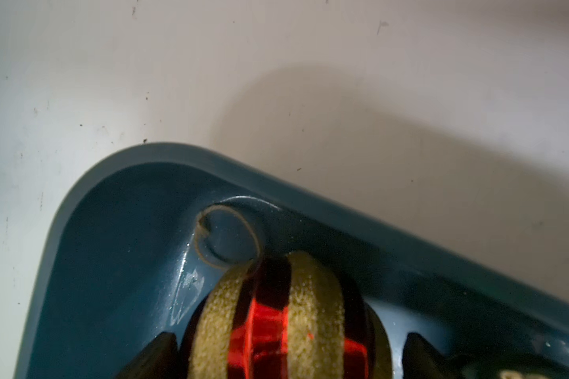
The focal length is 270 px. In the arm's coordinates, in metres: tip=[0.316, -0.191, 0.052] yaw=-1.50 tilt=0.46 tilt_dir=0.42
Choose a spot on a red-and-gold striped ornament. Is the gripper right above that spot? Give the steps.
Red-and-gold striped ornament: at (286, 352)
Going straight down, the gripper lands at: (290, 347)
Offset right in the image: about 0.003 m
Offset up in the image: about 0.011 m
Image right, in the arm's axes = (cos(yaw), sin(yaw)) = (cos(-1.50), sin(-1.50)) = (0.071, -0.997)
Image up, in the arm's axes = (-sin(yaw), cos(yaw)) = (0.997, 0.071)
Move = offset right * image right + offset up * image up = 0.003 * (0.071, -0.997) + 0.011 * (0.997, 0.071) = (0.011, -0.002) m
Goal = tip + move = (0.316, -0.191) + (0.011, -0.002) = (0.327, -0.193) m
Length of the move = sqrt(0.011^2 + (-0.002)^2) = 0.011 m
Lined up (within 0.02 m)? 0.011 < 0.02, so yes
